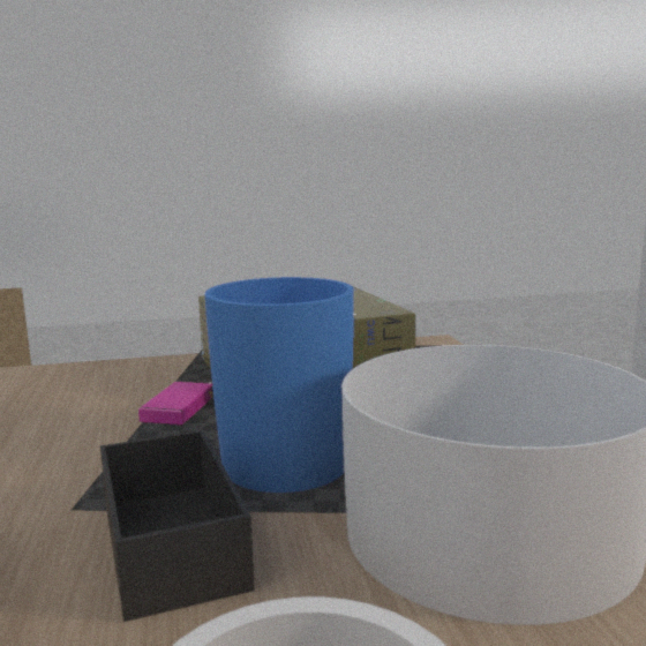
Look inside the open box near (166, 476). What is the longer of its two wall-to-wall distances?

Approx. 8.5 centimetres.

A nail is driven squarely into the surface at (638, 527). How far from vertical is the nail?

Approx. 88°.

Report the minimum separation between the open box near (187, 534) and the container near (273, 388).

Approx. 1.2 centimetres.

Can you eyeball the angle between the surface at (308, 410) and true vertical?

Approx. 2°.

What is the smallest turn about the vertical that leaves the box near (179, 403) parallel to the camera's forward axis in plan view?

Approx. 13°.

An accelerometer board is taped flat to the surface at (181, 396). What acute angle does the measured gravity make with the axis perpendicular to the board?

Approx. 0°.

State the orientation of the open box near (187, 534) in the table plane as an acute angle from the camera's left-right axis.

Approx. 69°.

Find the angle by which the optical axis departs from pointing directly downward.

Approx. 76°.

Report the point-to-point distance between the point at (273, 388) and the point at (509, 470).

Approx. 12.9 centimetres.

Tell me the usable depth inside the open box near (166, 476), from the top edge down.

Approx. 2.9 centimetres.

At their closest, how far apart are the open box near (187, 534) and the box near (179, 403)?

Approx. 8.9 centimetres.

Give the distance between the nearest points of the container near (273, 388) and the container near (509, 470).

Approx. 1.8 centimetres.

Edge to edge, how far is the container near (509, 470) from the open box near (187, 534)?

Approx. 4.3 centimetres.

